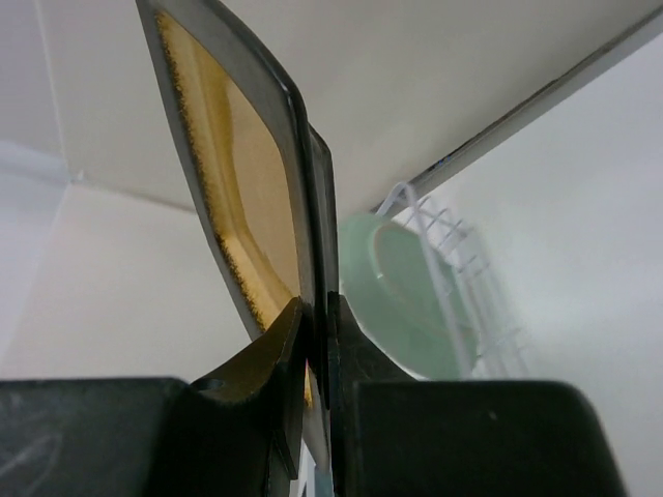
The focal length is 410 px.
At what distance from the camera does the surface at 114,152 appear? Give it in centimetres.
About 70.8 centimetres

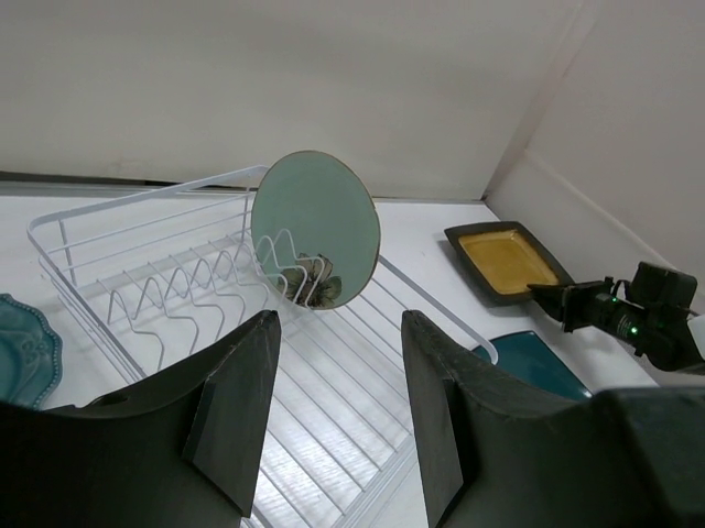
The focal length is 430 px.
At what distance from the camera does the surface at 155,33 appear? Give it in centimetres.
About 54.1 centimetres

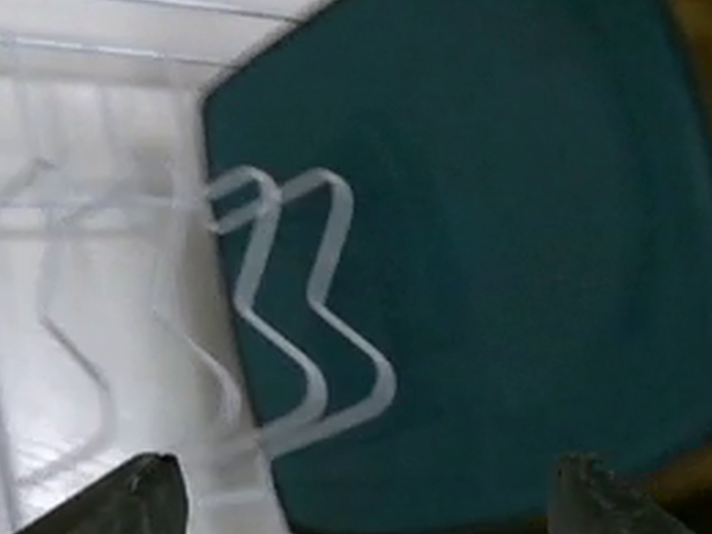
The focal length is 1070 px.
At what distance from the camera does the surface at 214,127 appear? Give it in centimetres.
About 39.3 centimetres

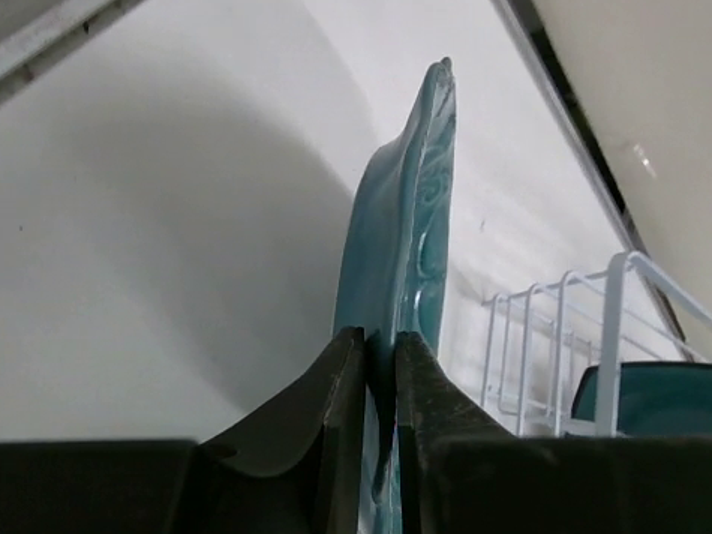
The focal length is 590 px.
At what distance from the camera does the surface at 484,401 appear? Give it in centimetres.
About 38.8 centimetres

